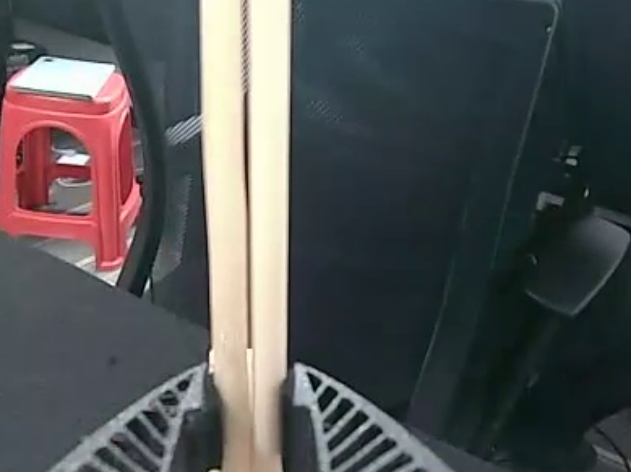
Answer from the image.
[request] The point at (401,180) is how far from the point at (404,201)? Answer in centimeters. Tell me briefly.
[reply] As the crow flies, the point at (404,201) to the point at (401,180) is 2.0 cm.
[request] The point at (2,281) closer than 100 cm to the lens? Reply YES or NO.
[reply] YES.
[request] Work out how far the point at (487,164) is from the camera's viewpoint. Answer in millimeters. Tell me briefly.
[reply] Seen from the camera, the point at (487,164) lies at a depth of 578 mm.
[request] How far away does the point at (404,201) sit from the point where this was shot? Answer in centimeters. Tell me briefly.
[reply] From the lens, the point at (404,201) is about 61.8 cm away.
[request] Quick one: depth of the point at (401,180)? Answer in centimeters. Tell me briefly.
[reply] The range from the camera to the point at (401,180) is 60.9 cm.
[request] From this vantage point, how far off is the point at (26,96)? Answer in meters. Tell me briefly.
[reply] The depth of the point at (26,96) is 1.516 m.
